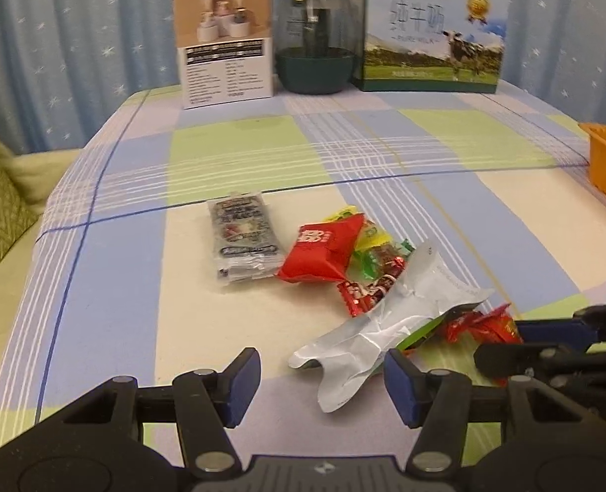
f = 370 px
(1) How far does the checked cloth at (433, 160) lie from the point of view of this shot?
Solution: Looks like 14.4 inches.
(2) Camera distance of the white product box?
Solution: The white product box sits about 18.0 inches away.
(3) Locate a small red snack packet and estimate the distance from the camera (inches).
Solution: (478, 324), 7.2 inches
